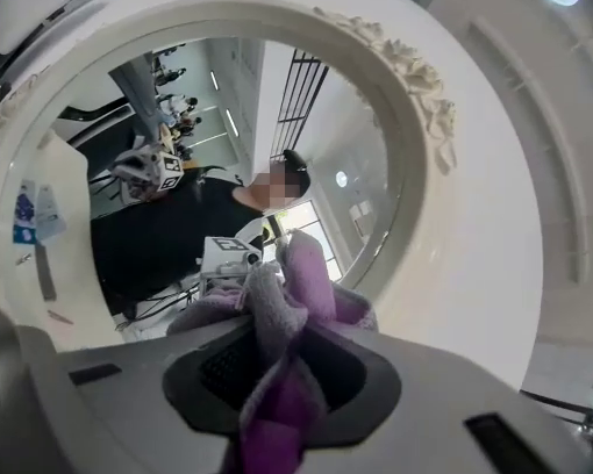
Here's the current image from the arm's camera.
From the camera's viewpoint, the farther of point [440, 253] and the purple cloth seen at [287, 320] is point [440, 253].
Point [323, 85] has a depth from the camera of 283.3 cm.
Of the pair point [215, 221] and point [308, 311], the one farther out is point [215, 221].
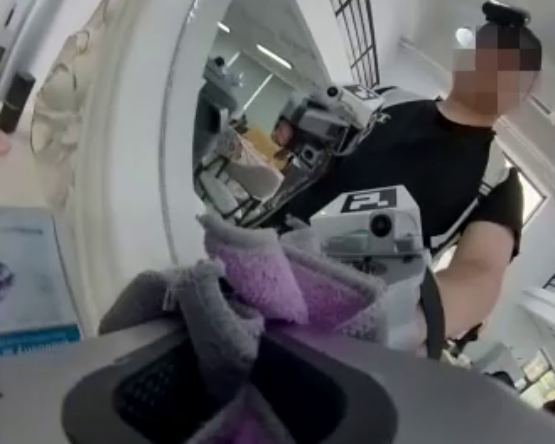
From the camera's viewpoint, the farther of the cloth seen at [253, 306] and point [375, 134] is point [375, 134].
Point [171, 0] has a depth from the camera of 12.0 cm.
Of the pair point [85, 350] and point [412, 156], the one farther out is point [412, 156].
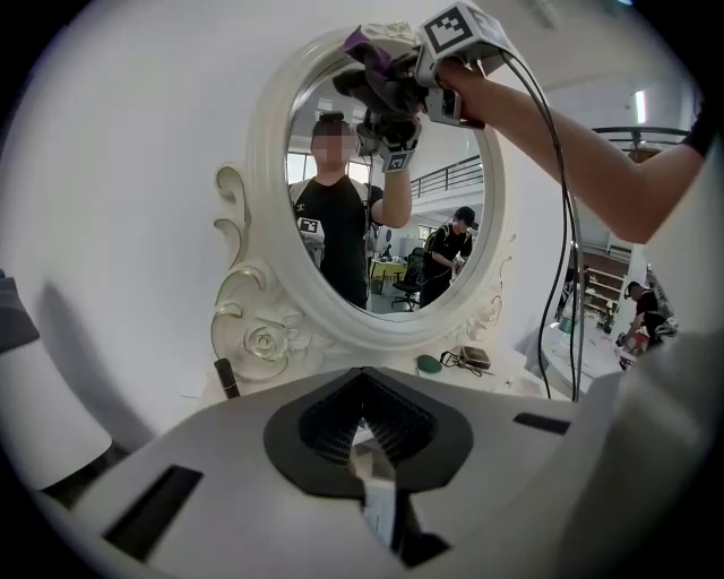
From the camera's viewpoint, the farther of point [302, 344] and point [484, 154] is point [484, 154].
Point [239, 154] has a depth from the camera of 14.6 cm.
Of the pair point [266, 328] and point [498, 170], the one farther out is point [498, 170].
